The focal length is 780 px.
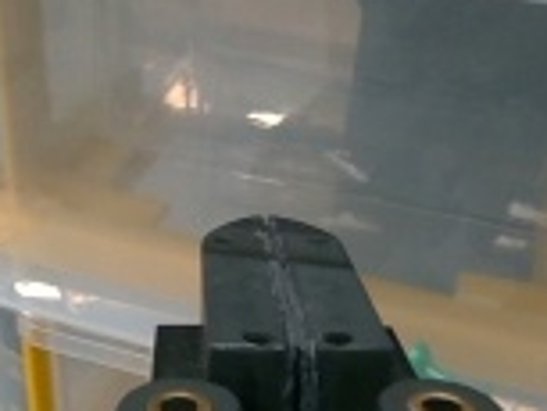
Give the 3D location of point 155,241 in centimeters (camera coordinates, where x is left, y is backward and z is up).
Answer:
(2.4, -15.7, -0.7)

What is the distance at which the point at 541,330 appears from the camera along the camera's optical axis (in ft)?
0.445

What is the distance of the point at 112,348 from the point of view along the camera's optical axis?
170 mm

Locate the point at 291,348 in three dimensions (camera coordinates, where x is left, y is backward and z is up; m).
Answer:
(-0.002, -0.082, -0.015)

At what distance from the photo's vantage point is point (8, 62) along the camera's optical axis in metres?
0.143

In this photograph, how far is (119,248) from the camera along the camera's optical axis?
0.519 ft

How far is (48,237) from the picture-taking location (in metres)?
0.160

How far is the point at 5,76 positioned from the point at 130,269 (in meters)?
0.046

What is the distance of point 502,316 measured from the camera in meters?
0.137

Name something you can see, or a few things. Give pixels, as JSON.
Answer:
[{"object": "clear drawer", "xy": [373, 166]}]

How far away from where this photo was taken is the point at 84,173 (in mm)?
156

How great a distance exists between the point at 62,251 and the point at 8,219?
0.044ft

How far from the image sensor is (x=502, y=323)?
0.137 m
